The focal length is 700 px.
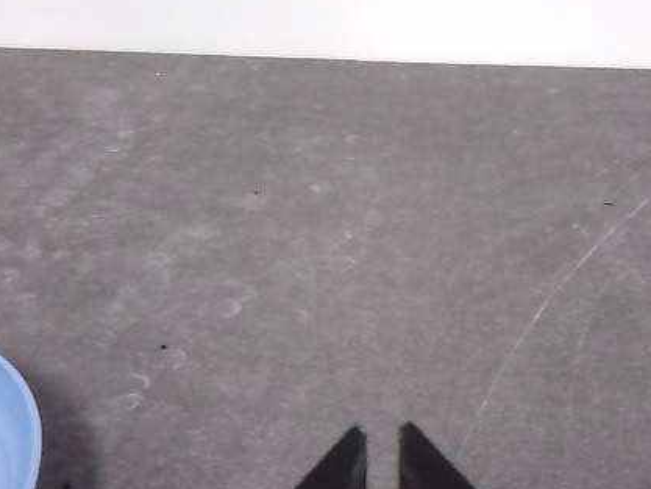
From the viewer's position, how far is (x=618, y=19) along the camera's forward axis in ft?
2.114

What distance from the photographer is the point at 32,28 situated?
0.716 m

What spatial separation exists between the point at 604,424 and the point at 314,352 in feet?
0.426

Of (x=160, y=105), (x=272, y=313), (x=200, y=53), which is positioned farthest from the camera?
(x=200, y=53)

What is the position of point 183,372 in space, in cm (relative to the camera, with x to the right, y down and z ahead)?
(-6.2, 5.6, 31.3)

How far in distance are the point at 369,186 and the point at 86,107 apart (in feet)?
0.853

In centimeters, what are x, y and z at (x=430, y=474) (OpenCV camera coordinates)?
(1.5, 3.3, 9.9)

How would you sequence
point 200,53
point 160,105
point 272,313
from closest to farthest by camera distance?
point 272,313
point 160,105
point 200,53

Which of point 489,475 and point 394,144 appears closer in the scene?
point 489,475

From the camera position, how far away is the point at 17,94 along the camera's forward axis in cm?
61.3

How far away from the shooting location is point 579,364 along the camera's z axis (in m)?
0.311

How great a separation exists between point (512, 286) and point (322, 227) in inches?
4.73

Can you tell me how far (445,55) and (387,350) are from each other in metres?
0.436

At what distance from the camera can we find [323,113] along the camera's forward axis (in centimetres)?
58.1

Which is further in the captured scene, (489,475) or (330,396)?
(330,396)

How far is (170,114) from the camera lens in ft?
1.890

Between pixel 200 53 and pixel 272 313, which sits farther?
pixel 200 53

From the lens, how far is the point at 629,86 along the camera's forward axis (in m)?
0.640

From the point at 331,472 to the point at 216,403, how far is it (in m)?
0.203

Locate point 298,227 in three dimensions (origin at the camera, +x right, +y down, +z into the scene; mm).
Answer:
(-16, -10, 422)

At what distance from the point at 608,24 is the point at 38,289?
1.779ft

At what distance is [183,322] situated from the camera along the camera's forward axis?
343mm

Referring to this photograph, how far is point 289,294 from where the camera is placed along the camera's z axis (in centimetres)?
36.3
